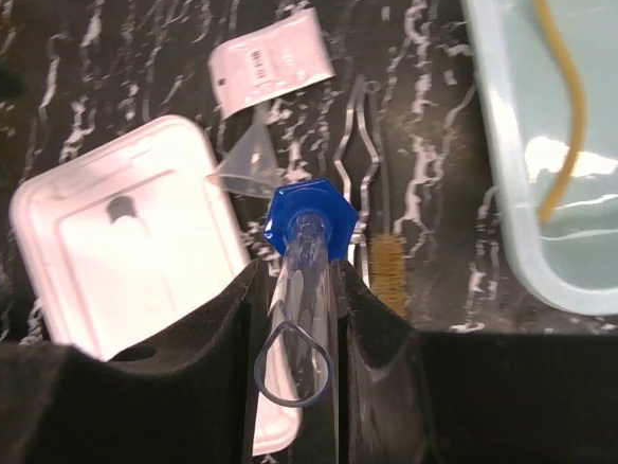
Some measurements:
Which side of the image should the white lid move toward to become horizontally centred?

right

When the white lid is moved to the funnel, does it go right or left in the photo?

right

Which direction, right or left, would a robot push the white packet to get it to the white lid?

left

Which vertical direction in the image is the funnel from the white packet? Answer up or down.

down

